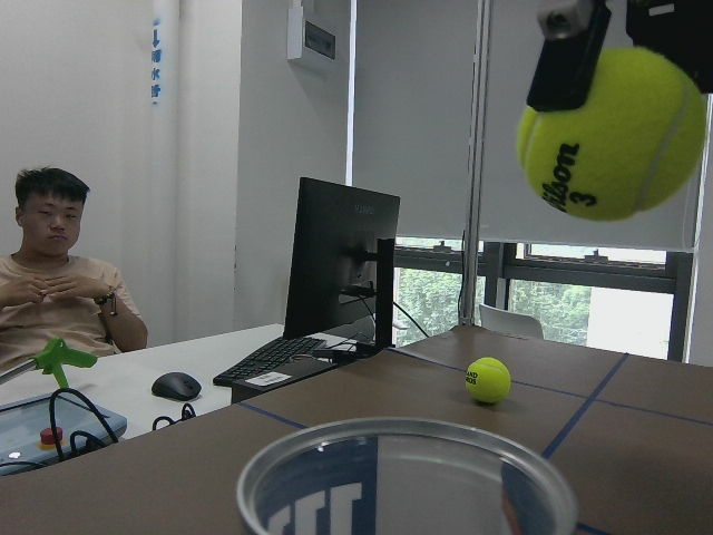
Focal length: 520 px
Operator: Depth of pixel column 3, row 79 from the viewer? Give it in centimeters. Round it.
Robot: 210 cm
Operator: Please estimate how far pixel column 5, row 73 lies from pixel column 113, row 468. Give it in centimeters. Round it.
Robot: 221 cm
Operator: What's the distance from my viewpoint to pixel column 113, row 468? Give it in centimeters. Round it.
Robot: 54 cm
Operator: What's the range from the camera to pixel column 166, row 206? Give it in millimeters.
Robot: 2462 mm
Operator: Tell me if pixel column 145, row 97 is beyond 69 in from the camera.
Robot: yes
